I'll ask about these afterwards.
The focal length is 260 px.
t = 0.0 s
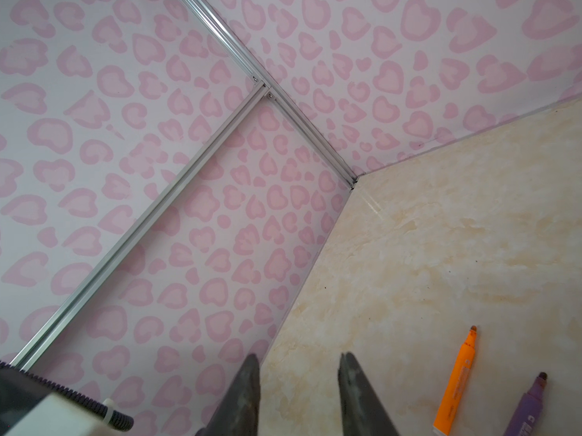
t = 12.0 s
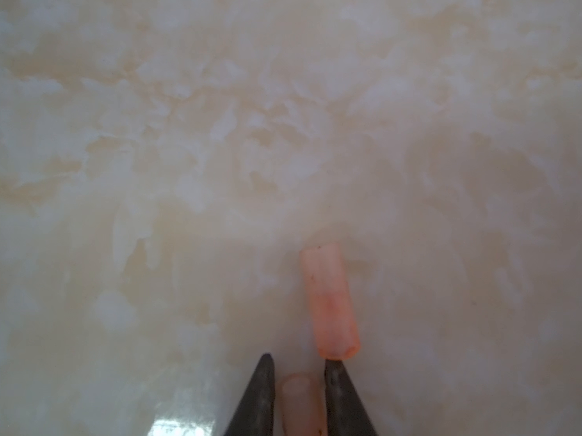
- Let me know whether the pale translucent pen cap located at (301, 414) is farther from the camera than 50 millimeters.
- Yes.
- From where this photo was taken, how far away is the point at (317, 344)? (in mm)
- 97 millimeters.
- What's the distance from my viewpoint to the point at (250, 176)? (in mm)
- 108 millimeters.
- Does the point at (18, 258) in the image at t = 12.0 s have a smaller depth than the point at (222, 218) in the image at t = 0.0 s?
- Yes.
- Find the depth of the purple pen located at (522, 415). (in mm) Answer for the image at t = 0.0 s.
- 236 millimeters.
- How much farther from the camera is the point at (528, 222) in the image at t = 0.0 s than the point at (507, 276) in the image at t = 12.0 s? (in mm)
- 249 millimeters.
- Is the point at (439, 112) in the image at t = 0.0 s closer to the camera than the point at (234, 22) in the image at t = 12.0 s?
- No.
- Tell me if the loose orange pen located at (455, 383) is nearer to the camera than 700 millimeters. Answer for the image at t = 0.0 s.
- Yes.
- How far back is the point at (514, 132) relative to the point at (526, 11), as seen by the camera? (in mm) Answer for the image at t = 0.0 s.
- 65 millimeters.
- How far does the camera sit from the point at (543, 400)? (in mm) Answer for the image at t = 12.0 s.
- 96 millimeters.
